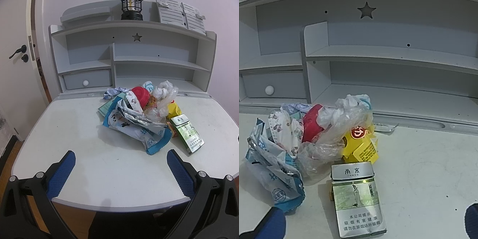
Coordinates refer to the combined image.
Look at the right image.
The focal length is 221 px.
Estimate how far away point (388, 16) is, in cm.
49.1
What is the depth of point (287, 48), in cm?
58.1
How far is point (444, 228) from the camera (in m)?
0.254
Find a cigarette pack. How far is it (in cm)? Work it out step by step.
Pixel: (359, 203)
Endpoints: (334, 203), (378, 195)
Span in pixels = √((378 − 334)² + (203 − 195)²) = 45 px
Actual span ≈ 5.6 cm
Depth = focal length × actual span / span in pixels = 221 × 5.6 / 45 = 27.5 cm
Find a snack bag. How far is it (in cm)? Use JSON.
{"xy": [275, 168], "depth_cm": 26.3}
